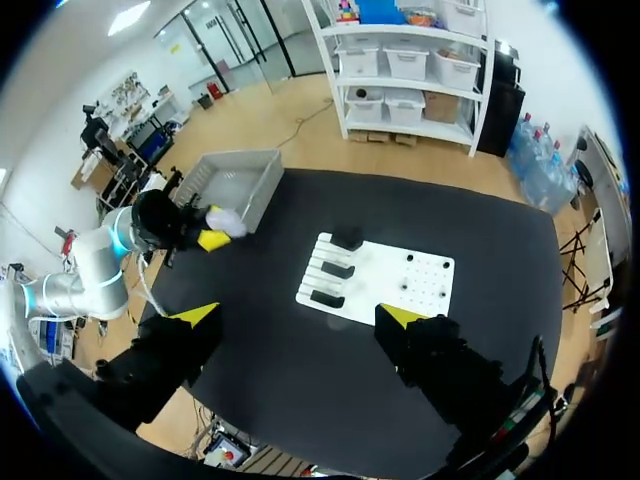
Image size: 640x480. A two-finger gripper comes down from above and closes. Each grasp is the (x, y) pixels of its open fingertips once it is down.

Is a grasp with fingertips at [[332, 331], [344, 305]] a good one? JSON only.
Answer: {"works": false, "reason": "finger_hits_object"}

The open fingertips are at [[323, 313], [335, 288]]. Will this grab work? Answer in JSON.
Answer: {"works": true}

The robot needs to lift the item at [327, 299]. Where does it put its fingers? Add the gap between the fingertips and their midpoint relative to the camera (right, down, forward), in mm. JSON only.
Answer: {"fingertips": [[325, 311], [333, 290]], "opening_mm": 42, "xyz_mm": [41, 126, 378]}

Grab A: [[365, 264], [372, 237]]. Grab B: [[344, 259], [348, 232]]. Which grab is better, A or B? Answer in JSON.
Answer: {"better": "B", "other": "slips"}

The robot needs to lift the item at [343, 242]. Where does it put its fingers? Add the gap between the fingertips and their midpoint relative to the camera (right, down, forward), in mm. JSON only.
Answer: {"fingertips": [[328, 238], [368, 250]], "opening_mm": 89, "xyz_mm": [82, 23, 423]}

